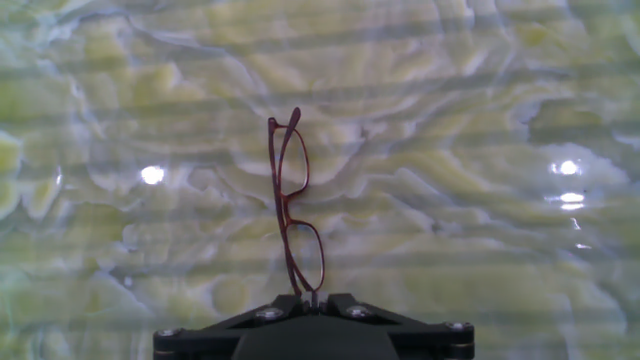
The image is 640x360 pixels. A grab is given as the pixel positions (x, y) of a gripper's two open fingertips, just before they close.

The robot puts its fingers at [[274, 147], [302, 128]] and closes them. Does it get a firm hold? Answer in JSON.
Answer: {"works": false, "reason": "slips"}

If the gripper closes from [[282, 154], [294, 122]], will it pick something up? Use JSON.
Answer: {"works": false, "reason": "too_narrow"}

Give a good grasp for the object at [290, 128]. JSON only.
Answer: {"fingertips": [[270, 134], [306, 144]]}

